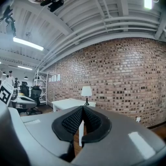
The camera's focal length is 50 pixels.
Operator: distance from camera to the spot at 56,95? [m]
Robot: The spot at 56,95 sits about 1.908 m away.
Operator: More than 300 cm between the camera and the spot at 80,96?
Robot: no
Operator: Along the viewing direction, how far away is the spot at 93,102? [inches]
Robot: Roughly 40.6 in from the viewpoint.
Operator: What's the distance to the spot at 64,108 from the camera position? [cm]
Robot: It's roughly 72.8 cm from the lens.
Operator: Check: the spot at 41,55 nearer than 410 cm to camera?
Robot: yes
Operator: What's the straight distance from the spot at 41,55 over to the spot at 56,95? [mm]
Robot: Looks like 2703 mm.
